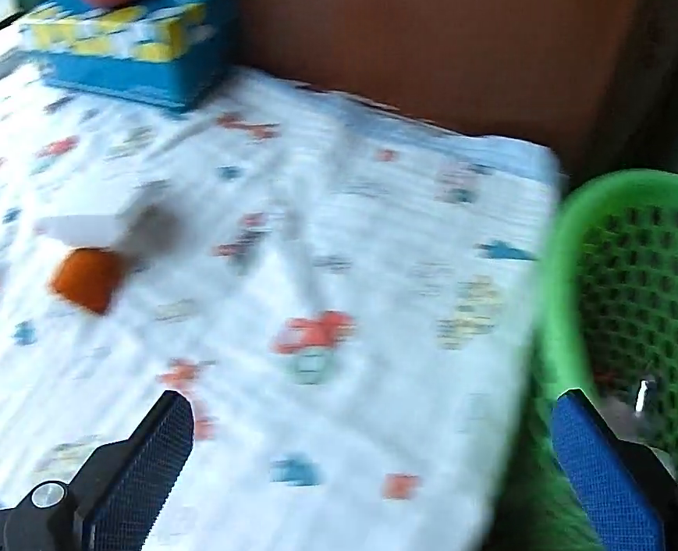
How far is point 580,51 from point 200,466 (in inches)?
12.99

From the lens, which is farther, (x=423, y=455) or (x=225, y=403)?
(x=225, y=403)

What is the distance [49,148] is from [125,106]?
0.078 m

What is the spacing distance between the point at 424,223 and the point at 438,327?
74mm

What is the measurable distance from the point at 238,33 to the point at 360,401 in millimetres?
325

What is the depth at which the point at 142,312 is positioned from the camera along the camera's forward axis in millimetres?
255

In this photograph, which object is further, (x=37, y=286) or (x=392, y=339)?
(x=37, y=286)

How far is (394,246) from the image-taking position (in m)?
0.280

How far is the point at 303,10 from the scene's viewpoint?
33.4 centimetres

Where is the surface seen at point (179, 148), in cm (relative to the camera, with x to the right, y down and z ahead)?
(-12.2, -9.5, 34.3)

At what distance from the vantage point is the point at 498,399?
0.218m

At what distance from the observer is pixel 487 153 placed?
0.325m

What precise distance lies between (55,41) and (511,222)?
0.419 m

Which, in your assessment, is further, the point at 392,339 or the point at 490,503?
the point at 392,339

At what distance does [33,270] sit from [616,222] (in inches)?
14.95

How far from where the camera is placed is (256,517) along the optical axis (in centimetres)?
18.8

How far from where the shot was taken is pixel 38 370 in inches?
9.06

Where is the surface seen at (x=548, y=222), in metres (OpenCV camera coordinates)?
(0.133, -0.034, 0.285)

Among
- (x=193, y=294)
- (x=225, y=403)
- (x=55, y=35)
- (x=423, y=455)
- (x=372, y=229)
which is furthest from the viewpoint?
(x=55, y=35)

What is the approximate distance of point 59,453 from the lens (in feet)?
0.666

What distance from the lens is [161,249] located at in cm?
28.3

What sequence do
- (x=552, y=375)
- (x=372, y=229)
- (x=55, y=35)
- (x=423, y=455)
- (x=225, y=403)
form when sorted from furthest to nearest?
(x=55, y=35)
(x=372, y=229)
(x=225, y=403)
(x=423, y=455)
(x=552, y=375)

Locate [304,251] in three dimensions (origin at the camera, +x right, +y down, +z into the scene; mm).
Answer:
(-20, -14, 279)
